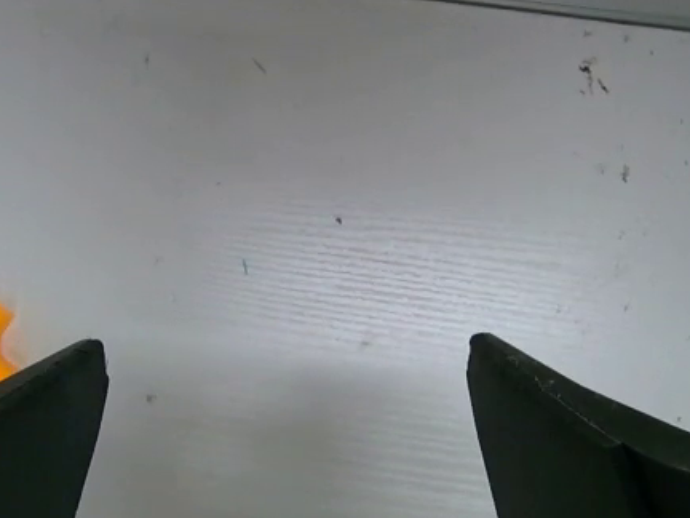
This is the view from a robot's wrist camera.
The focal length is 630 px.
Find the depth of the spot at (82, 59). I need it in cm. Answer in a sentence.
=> That's 25.1 cm.
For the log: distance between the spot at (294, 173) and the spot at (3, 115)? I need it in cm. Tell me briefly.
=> Roughly 12.0 cm.
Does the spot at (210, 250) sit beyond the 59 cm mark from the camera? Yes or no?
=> no
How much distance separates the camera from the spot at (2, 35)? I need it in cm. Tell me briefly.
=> About 25.1 cm.
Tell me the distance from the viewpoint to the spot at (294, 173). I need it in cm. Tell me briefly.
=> About 24.7 cm from the camera.
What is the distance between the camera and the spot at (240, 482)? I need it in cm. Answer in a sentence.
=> The camera is 22.9 cm from the spot at (240, 482).
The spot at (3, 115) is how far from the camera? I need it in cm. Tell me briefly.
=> Roughly 24.6 cm from the viewpoint.
